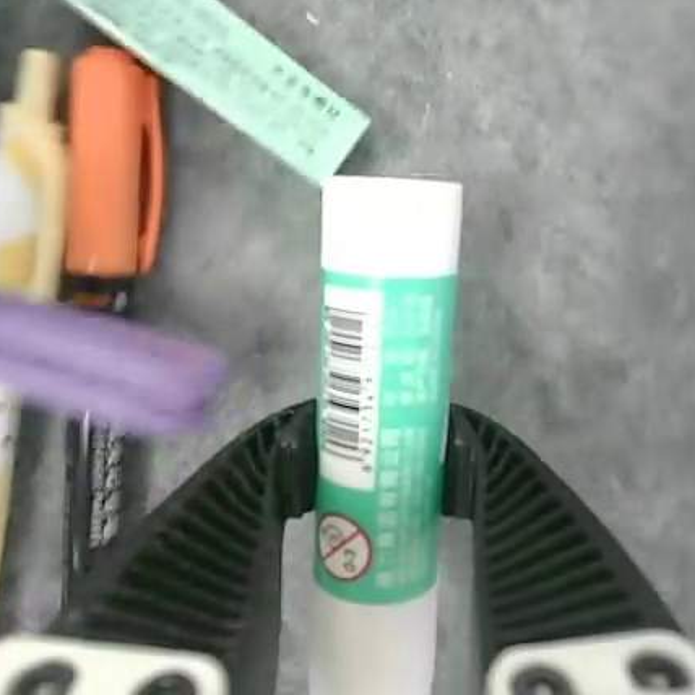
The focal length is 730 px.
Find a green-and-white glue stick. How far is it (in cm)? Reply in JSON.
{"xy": [388, 291], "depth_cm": 10.9}
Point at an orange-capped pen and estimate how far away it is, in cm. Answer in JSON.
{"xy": [114, 184], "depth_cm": 13.5}
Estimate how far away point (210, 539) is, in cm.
9.3
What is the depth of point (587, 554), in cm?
9.3
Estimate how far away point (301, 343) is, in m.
0.15
